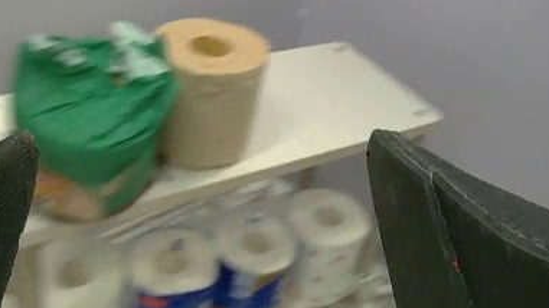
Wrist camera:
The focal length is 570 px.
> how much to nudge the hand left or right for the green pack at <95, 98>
About 8.8 cm to the left, I think.
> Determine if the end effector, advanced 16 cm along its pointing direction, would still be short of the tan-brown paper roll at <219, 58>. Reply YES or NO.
YES
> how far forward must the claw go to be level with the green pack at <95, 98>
The green pack at <95, 98>: 16.7 cm.
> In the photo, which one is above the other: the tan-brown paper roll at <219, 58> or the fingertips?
The tan-brown paper roll at <219, 58> appears above the fingertips in the photo.
